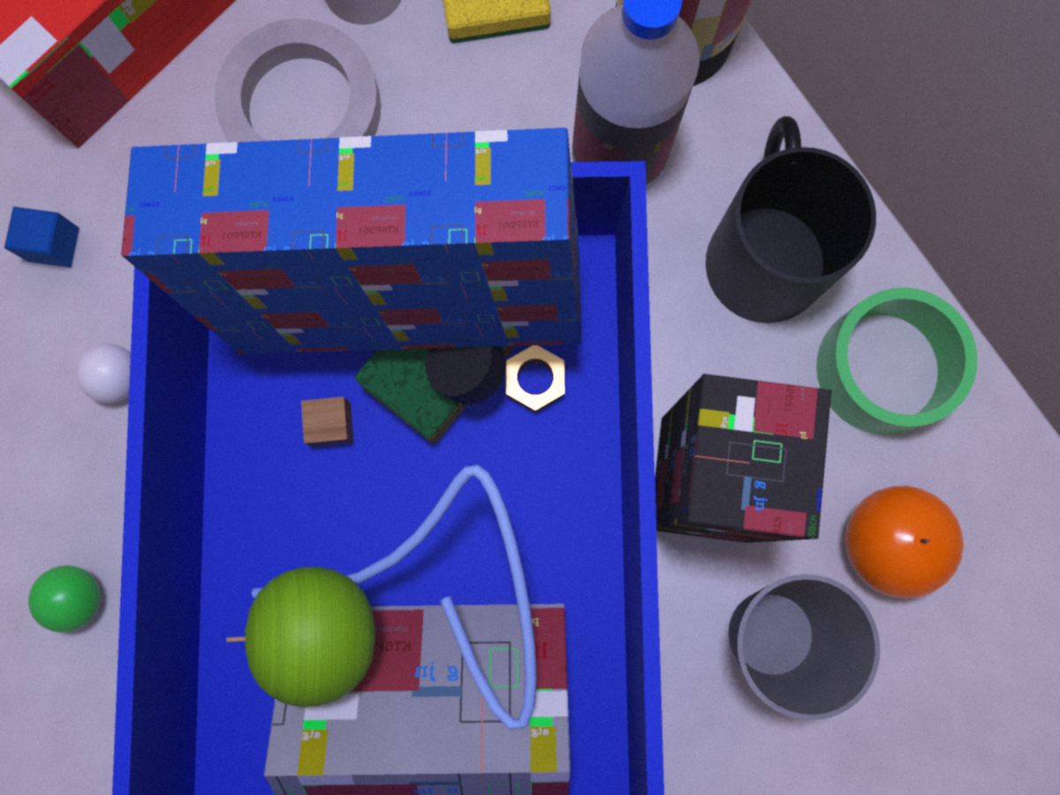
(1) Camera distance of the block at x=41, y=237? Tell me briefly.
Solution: Measured from the camera, the block at x=41, y=237 is 71.2 cm away.
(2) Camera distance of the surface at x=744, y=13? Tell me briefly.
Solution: Measured from the camera, the surface at x=744, y=13 is 69.7 cm away.
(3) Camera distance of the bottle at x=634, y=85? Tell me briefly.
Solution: Measured from the camera, the bottle at x=634, y=85 is 59.3 cm away.
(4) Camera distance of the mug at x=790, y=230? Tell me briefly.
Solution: Measured from the camera, the mug at x=790, y=230 is 74.6 cm away.
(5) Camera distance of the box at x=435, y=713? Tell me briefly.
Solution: Measured from the camera, the box at x=435, y=713 is 63.2 cm away.
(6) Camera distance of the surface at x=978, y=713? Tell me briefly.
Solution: Measured from the camera, the surface at x=978, y=713 is 70.2 cm away.
